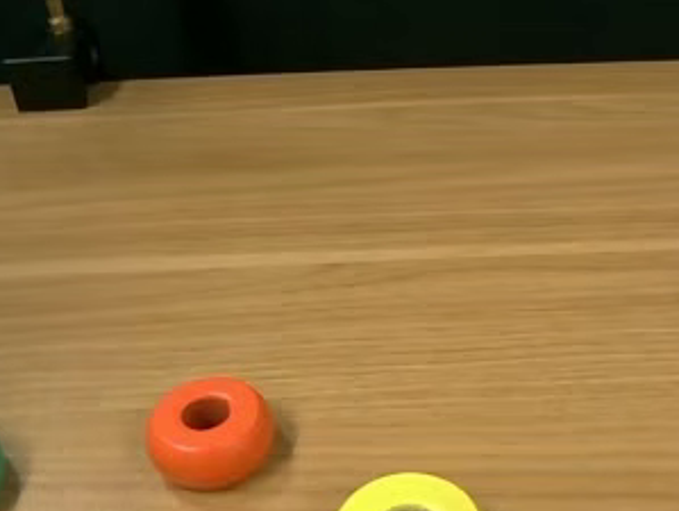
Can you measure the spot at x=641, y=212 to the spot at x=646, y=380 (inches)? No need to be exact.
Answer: Approximately 5 inches.
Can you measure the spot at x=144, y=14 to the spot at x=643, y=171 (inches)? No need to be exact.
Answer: Approximately 15 inches.
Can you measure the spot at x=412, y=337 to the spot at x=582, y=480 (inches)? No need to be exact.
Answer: Approximately 4 inches.
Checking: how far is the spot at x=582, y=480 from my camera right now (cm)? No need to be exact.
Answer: Depth: 29 centimeters.
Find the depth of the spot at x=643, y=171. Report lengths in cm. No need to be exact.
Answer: Somewhere near 46 centimeters.
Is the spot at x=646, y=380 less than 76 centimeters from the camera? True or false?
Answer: True.
